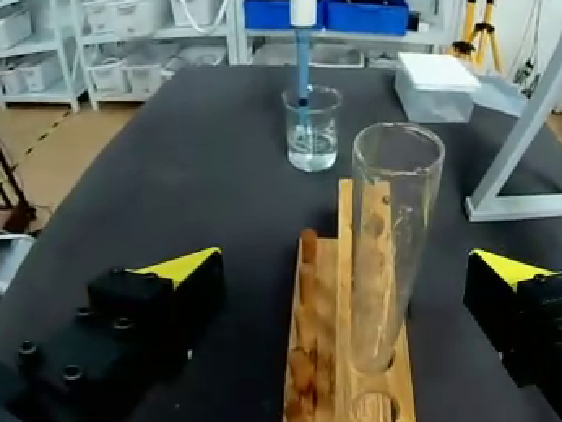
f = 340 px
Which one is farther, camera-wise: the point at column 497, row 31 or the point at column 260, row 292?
The point at column 497, row 31.

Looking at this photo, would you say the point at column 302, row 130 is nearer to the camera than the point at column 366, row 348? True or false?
False.

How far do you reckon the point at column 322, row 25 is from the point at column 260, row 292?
1.585 metres.

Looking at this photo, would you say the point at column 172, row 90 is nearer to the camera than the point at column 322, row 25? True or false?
True.

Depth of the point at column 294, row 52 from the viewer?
1.898 metres.

